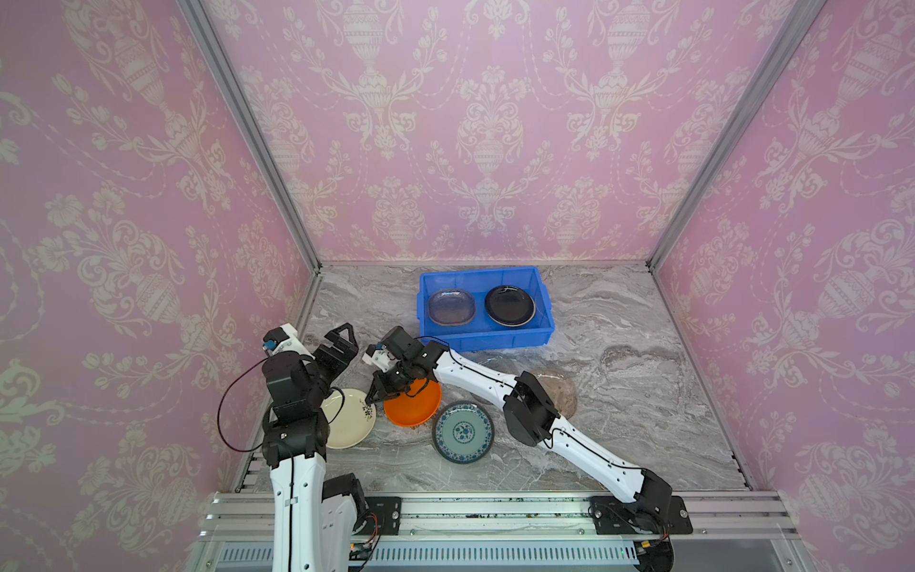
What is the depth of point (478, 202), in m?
1.082
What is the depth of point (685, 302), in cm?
111.3
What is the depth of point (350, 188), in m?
1.045
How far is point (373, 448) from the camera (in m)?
0.848
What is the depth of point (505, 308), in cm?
107.8
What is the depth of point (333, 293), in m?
1.159
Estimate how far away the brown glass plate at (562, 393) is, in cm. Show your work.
Actual span: about 11.1 cm
Edges: (551, 374), (574, 412)
Apparent span = sqrt((574 - 551)^2 + (412 - 374)^2) = 44 px
Focal length: about 350 px
Distance = focal length * actual span / apparent span = 350 * 11.1 / 44 = 88.3 cm
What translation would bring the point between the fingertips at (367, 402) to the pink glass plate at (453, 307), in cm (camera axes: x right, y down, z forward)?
21.5, -24.0, 17.9
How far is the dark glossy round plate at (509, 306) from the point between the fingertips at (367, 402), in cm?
48.5
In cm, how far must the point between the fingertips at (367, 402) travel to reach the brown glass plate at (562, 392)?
50.9
